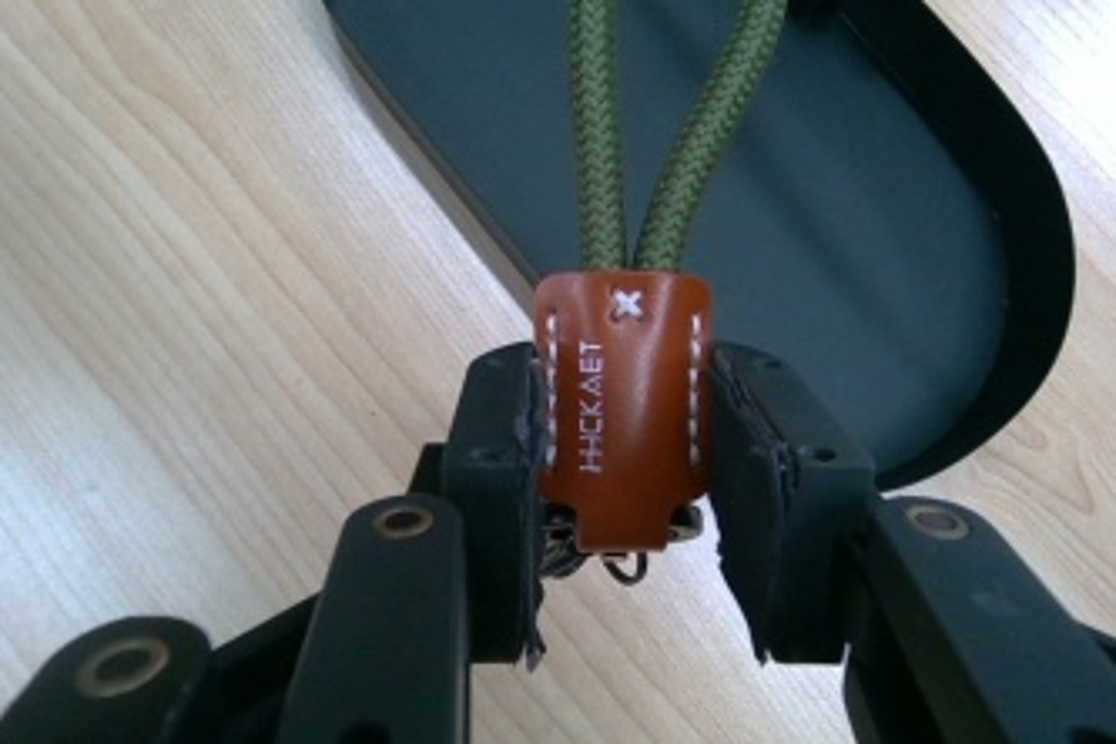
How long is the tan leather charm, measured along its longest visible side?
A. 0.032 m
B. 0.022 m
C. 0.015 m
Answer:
A
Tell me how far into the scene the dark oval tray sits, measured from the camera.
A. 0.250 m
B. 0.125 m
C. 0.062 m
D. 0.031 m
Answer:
A
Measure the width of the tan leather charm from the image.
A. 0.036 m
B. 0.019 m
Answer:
B
